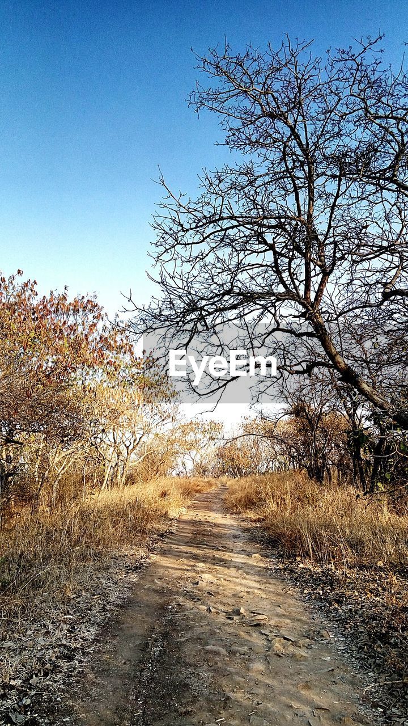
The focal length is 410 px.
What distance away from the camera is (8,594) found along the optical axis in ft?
14.8

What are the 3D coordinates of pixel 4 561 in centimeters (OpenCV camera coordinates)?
(-259, 256, 532)

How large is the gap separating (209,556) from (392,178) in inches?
250

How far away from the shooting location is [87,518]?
25.7ft

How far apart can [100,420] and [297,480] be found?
5960 mm

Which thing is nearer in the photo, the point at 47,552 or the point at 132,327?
the point at 132,327

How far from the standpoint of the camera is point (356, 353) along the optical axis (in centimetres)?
561

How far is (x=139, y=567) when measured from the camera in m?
6.36

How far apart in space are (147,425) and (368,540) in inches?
404

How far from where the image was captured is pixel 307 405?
11109 mm

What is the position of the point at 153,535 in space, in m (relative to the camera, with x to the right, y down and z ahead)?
(-1.07, 3.61, 8.62)

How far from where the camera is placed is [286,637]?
388 centimetres

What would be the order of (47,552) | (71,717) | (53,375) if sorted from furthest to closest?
(53,375) → (47,552) → (71,717)

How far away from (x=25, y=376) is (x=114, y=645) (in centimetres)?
450

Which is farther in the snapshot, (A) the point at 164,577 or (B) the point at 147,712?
(A) the point at 164,577

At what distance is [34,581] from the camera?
491cm

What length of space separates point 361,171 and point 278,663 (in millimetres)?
4411

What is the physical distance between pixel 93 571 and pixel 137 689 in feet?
8.86

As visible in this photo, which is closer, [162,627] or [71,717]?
[71,717]

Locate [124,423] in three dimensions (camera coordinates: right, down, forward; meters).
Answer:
(-2.58, 1.99, 13.39)

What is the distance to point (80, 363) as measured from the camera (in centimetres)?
1184

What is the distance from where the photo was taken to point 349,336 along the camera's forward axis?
5.57 metres

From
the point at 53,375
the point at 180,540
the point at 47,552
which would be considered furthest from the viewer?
the point at 53,375
